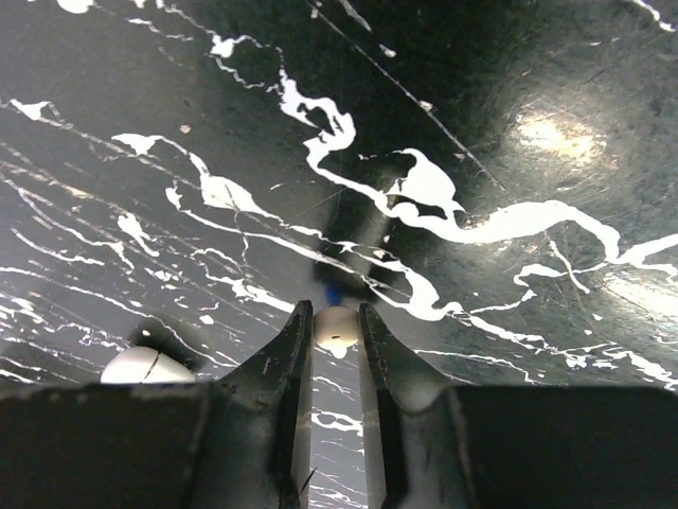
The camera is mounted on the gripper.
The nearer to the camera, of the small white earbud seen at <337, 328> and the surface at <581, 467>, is the surface at <581, 467>.
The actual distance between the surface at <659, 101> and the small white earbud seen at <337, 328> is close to 0.104 m.
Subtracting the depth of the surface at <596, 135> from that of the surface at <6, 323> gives 0.160 m.
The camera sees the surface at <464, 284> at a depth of 0.133 m.
